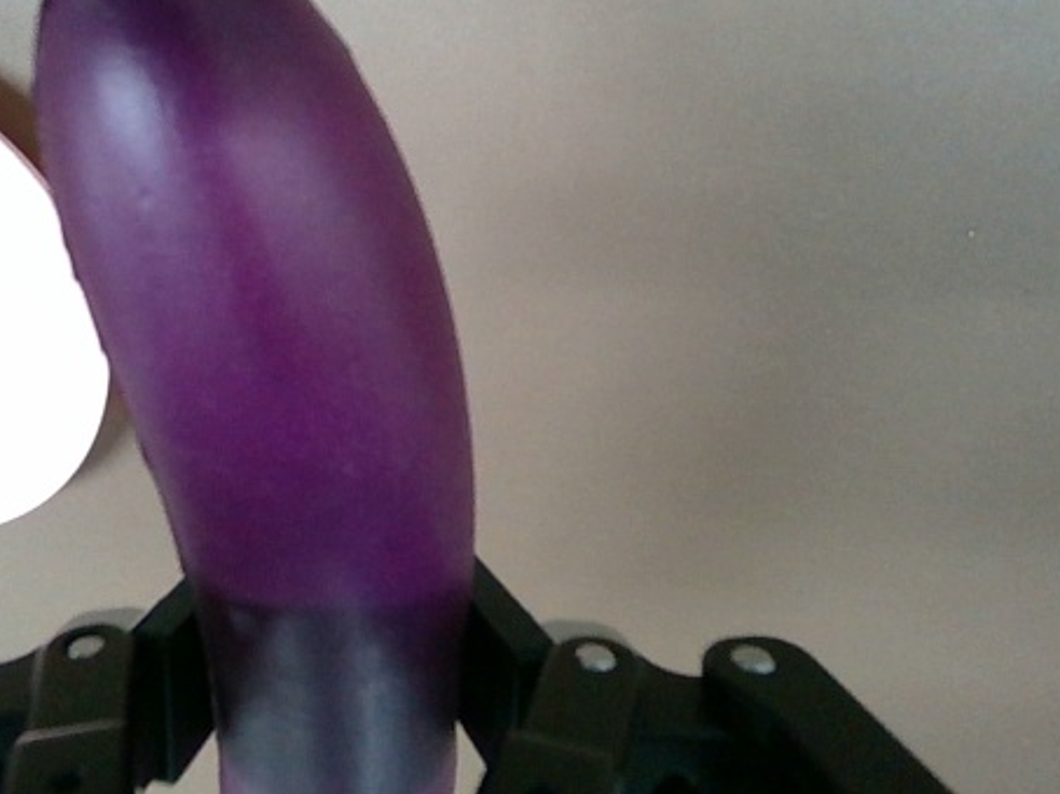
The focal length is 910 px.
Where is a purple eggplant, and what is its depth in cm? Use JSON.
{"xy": [249, 242], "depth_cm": 8.8}
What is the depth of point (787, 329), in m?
0.311
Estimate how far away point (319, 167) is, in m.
0.089
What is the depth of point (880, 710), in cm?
36.7
